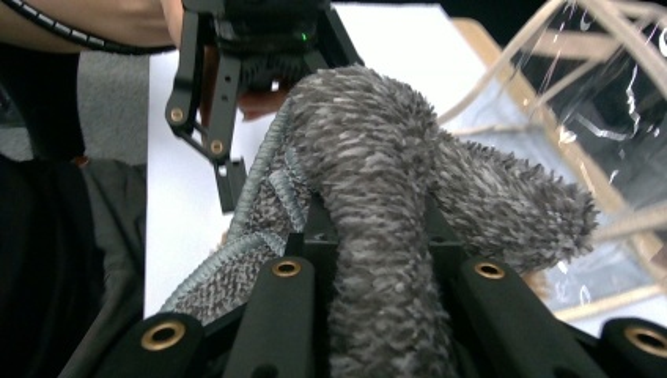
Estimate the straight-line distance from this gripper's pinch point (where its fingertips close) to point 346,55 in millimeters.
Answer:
99

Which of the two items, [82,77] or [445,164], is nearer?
[445,164]

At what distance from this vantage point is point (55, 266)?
1.073ft

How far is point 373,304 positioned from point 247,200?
0.064 meters

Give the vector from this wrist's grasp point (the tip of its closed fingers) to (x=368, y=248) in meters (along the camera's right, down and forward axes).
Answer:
(-0.001, 0.006, -0.040)

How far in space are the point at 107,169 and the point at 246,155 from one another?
0.708ft

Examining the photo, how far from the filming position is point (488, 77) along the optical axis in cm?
34.1

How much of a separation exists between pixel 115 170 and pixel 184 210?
0.202 metres

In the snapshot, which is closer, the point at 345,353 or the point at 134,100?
the point at 345,353

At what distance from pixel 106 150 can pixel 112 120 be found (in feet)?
0.459

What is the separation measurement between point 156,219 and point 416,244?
298 mm

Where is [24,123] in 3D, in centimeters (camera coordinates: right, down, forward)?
(-43.2, -9.1, 47.5)

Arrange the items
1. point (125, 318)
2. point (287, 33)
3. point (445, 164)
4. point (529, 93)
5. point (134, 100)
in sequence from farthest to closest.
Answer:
1. point (134, 100)
2. point (529, 93)
3. point (125, 318)
4. point (287, 33)
5. point (445, 164)

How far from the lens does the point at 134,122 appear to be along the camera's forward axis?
121.4 cm

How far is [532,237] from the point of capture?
95 mm

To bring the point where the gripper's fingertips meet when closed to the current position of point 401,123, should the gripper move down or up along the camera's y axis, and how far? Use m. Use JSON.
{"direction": "up", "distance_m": 0.024}

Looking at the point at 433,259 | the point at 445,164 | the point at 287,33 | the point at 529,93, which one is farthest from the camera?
the point at 529,93

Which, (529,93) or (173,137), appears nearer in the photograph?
(173,137)

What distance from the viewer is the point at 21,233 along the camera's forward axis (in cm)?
30.6

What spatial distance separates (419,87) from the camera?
0.500m

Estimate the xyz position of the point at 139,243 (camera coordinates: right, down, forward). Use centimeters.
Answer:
(-22.9, 6.4, 40.2)

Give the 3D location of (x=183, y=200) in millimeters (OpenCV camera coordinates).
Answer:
(-144, 11, 328)

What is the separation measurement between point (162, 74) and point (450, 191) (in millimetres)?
423

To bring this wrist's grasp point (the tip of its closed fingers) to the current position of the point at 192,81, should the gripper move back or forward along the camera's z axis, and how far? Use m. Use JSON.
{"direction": "forward", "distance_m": 0.043}

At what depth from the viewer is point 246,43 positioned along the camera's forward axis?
0.532ft

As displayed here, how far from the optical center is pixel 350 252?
0.074 m

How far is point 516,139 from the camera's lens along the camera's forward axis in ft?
1.549
